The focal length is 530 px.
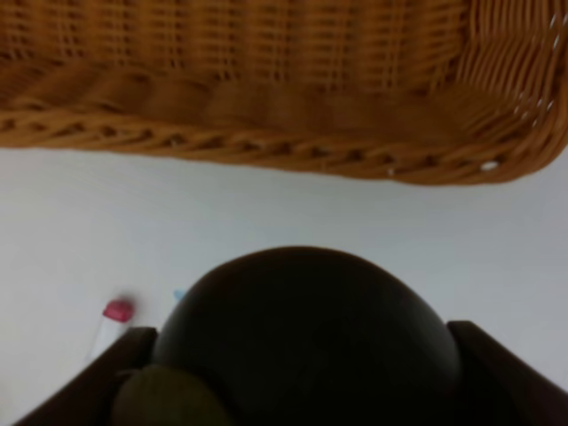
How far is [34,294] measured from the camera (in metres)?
0.28

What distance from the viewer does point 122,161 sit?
0.877 feet

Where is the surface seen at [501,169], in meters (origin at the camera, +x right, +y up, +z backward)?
(0.080, 0.017, -0.199)

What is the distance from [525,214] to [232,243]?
0.15 meters

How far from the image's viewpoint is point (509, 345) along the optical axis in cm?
11.2

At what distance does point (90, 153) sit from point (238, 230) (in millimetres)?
82

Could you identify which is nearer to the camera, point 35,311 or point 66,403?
point 66,403

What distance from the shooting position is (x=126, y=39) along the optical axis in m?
0.25

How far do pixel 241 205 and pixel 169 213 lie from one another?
37mm

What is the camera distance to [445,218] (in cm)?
27.2

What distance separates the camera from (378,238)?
0.27 m

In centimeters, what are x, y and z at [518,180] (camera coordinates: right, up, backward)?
(11.6, 1.8, -26.8)

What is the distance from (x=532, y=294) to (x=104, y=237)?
0.22 metres

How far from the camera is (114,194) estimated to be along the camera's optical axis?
0.27 metres

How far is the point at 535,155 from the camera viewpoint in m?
0.20

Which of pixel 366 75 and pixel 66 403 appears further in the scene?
pixel 366 75
